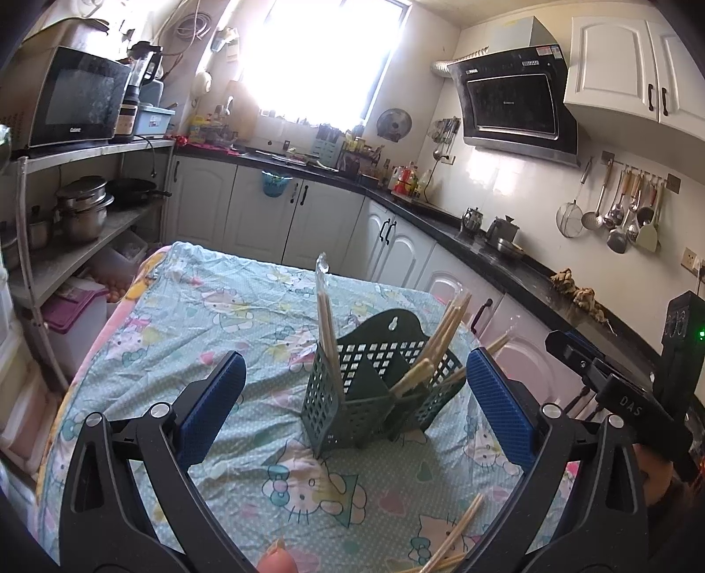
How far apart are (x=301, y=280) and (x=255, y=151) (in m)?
1.504

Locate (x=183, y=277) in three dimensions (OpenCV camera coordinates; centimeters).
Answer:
(-33.8, -0.7, 47.1)

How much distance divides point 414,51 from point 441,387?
2.632m

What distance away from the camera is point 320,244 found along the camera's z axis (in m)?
1.780

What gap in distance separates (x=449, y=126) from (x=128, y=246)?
2.281 metres

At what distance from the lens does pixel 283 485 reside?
0.217m

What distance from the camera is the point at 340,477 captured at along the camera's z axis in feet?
0.809

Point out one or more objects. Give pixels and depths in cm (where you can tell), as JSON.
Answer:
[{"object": "light blue cartoon-print cloth", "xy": [211, 318], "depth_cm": 41.1}, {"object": "dark green perforated utensil holder", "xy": [378, 396]}]

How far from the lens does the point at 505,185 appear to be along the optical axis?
1311 millimetres

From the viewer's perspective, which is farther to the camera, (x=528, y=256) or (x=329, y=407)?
(x=528, y=256)

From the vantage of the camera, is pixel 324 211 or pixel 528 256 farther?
pixel 324 211

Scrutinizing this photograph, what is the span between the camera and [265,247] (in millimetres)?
1682

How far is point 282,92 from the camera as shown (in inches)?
68.20

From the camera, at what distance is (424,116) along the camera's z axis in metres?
2.015

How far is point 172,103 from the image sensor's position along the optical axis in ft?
3.954

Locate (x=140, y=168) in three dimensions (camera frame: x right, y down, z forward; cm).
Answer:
(-126.8, -67.5, 115.8)

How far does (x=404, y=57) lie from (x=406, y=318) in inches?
97.76

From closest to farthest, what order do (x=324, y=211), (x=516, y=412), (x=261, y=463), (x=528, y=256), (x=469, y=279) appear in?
(x=516, y=412) → (x=261, y=463) → (x=469, y=279) → (x=528, y=256) → (x=324, y=211)
